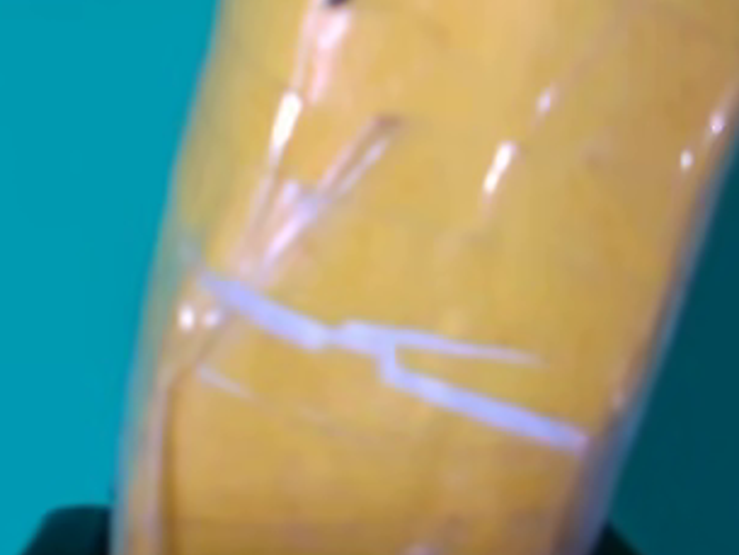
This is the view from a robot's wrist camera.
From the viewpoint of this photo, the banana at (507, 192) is 3.1 inches away.
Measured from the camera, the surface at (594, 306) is 3.3 inches away.
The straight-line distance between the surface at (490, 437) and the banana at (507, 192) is 0.6 inches.
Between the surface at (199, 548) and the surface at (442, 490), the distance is 0.6 inches.
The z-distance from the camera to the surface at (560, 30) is 3.1 inches.
